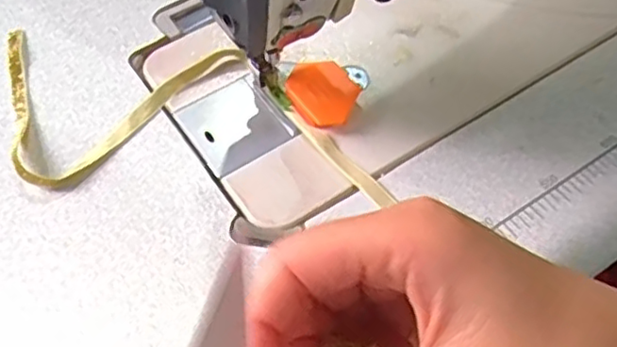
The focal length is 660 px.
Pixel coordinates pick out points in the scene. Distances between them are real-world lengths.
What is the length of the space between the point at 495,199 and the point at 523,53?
0.123 metres

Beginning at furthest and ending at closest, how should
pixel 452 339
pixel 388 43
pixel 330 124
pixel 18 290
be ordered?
pixel 388 43
pixel 330 124
pixel 18 290
pixel 452 339

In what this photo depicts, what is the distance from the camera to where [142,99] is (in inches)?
17.58

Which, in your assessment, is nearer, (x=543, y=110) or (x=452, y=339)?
(x=452, y=339)

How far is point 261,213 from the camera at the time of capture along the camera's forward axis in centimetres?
39.3

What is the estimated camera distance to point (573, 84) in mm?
438

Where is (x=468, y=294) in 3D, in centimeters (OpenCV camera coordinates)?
(4.2, 3.2, 17.3)

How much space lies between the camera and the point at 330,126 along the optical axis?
1.362 ft

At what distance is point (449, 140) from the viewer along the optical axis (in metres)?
0.415

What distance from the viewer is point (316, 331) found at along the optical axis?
0.652 ft

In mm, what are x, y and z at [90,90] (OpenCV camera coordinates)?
(-149, -56, 453)

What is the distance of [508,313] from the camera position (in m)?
0.172

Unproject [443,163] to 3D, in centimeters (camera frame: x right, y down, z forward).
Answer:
(8.3, -0.6, 40.7)

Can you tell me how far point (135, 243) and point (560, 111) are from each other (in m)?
0.278

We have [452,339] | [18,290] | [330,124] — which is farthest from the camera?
[330,124]

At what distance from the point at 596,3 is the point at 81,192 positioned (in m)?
0.376

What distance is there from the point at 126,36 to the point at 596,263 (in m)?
0.349

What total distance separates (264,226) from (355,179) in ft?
0.200

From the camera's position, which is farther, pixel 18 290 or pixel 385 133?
pixel 385 133

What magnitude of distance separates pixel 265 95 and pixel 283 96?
0.012m

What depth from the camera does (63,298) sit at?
368 mm

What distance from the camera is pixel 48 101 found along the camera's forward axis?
448mm

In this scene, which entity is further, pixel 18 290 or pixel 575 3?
pixel 575 3
